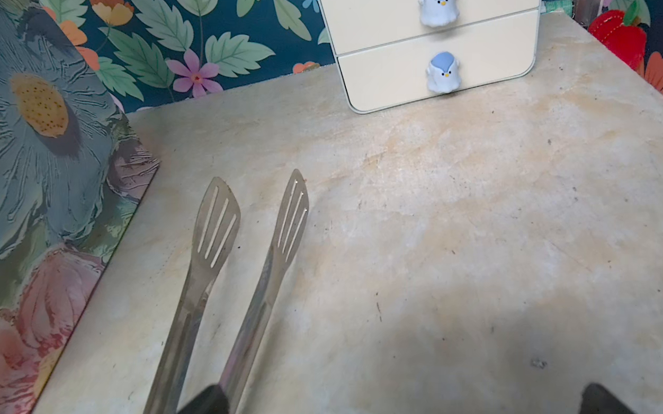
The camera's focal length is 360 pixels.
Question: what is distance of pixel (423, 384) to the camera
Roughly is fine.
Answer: I'd estimate 169 mm.

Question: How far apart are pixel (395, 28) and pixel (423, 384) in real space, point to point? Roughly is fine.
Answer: Looks like 236 mm.

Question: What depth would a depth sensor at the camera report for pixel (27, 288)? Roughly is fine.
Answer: The camera is 243 mm from pixel (27, 288).

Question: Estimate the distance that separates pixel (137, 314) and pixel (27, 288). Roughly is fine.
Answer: About 57 mm, straight-line.

